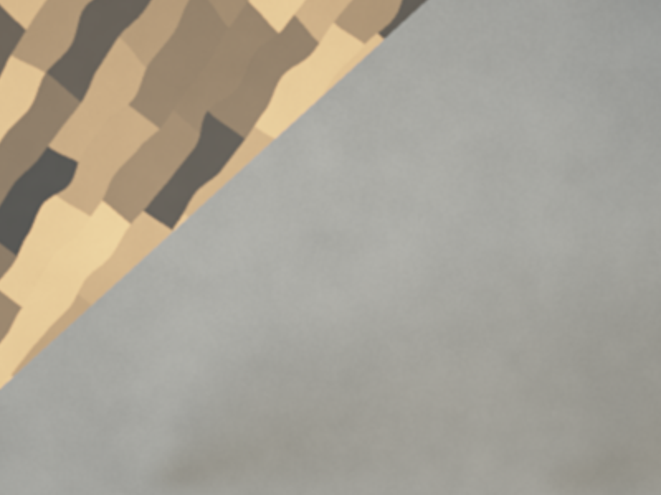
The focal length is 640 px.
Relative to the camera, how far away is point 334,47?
15.4 centimetres

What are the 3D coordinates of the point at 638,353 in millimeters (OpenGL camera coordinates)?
(82, -28, -163)

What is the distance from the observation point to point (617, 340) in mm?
163

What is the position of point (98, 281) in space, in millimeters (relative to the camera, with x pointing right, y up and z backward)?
(-59, -9, -168)

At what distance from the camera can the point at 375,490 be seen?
0.574 ft

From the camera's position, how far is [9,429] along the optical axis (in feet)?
0.579

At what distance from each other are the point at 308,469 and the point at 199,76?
4.18 inches

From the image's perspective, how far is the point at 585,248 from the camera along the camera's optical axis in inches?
6.25

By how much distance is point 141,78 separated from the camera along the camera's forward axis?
6.20 inches

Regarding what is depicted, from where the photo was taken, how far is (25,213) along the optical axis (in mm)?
165

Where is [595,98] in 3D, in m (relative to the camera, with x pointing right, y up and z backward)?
(0.063, 0.035, -0.152)

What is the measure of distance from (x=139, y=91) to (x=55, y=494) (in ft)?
0.370

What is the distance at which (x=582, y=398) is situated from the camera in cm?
16.7

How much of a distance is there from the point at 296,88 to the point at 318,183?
0.023 metres

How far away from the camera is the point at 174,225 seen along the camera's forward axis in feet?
0.538
